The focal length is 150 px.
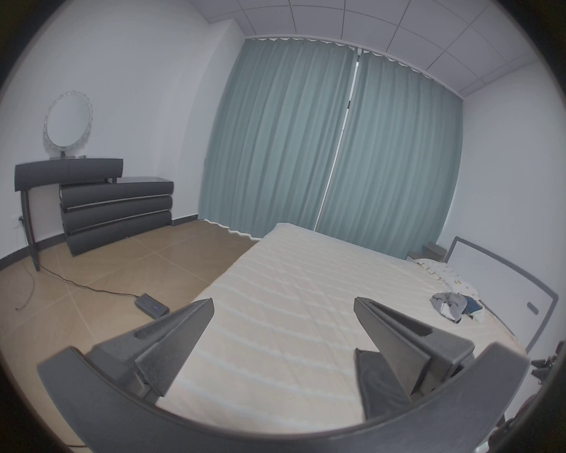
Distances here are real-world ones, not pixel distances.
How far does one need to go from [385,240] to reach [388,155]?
3.316ft

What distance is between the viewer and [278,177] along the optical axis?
175.8cm

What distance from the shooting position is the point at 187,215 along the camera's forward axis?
74.49 inches

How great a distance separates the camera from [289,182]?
1.750 meters

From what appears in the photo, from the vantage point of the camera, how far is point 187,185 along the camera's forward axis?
1.725m

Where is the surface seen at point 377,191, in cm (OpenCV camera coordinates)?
(108.2, -40.0, 155.3)

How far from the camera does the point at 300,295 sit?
1.814ft

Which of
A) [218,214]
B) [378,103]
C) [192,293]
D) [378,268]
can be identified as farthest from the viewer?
[218,214]

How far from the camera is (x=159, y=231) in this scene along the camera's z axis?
145.3 cm

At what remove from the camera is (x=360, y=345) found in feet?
1.186

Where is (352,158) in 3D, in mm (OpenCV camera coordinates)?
(779, -760, 1525)

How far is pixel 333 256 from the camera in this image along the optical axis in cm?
100.6

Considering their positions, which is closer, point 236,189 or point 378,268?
point 378,268

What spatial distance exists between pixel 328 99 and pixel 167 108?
6.352 ft

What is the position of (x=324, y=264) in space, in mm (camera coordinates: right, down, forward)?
(243, 221, 854)

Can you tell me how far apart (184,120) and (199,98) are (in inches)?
13.05

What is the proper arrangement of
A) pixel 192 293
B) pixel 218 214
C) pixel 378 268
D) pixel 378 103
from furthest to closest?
1. pixel 218 214
2. pixel 378 103
3. pixel 378 268
4. pixel 192 293

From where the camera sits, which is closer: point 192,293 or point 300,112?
point 192,293

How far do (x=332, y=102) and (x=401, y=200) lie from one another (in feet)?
4.591

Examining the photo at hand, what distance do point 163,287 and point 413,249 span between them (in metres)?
2.643

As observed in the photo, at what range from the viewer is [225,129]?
1.729m

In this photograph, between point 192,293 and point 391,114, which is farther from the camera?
point 391,114

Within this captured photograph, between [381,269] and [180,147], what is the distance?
7.503 feet
